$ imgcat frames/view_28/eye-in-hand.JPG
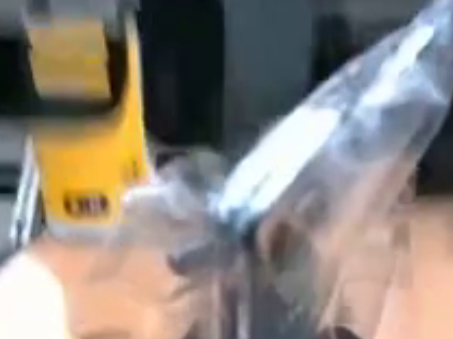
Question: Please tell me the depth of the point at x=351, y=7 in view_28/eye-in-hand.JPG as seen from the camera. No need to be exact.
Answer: Maybe 0.14 metres.

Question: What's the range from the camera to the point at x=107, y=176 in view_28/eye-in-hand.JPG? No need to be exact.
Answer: 0.59 metres, roughly.

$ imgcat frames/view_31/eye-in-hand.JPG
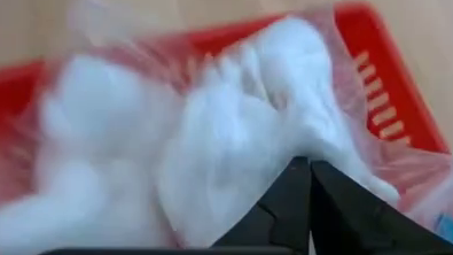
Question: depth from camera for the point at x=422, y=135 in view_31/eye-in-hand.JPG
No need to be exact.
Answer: Roughly 0.13 metres.

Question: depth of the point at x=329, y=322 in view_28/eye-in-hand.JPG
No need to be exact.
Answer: Around 0.08 metres.

